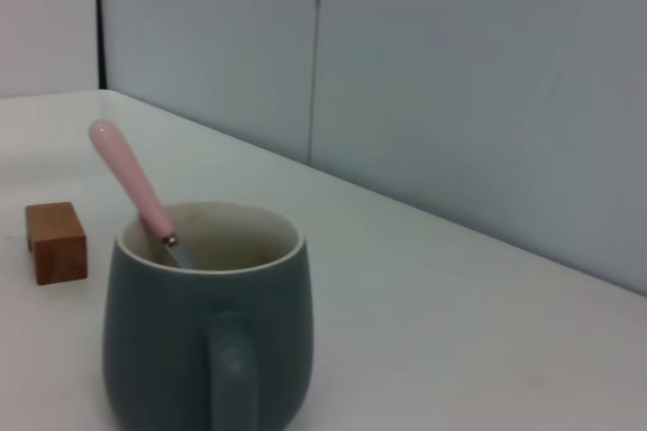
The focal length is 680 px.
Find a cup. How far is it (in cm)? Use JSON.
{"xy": [207, 324], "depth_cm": 24.9}
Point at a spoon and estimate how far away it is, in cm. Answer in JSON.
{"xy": [131, 176], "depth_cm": 29.6}
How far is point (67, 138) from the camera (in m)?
0.707
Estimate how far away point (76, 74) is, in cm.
90.4
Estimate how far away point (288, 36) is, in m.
0.660
